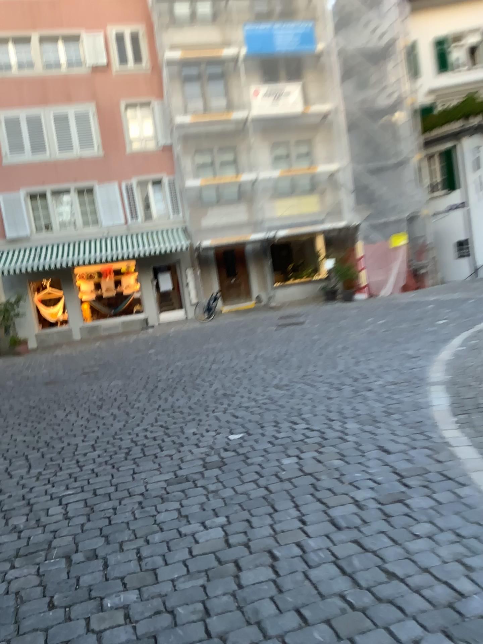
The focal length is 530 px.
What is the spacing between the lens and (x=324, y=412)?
484 centimetres

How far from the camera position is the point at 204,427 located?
190 inches

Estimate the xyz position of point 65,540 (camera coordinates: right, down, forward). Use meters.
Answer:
(-0.97, 1.25, 2.96)

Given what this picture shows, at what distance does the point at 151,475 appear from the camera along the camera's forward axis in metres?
3.80

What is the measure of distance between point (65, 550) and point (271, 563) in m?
1.14

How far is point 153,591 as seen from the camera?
2.38 metres

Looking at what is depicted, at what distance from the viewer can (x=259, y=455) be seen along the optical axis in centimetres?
396

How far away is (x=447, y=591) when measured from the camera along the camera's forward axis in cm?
212

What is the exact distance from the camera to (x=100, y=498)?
350 cm

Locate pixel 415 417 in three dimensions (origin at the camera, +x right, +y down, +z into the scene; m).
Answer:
(1.43, 0.84, 4.39)

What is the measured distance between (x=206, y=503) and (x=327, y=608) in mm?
1254

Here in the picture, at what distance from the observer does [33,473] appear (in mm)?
4160

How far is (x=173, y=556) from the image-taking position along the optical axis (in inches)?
105

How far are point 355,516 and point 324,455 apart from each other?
0.95 metres

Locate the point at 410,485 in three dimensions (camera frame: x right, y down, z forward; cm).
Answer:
(99, 100, 312)
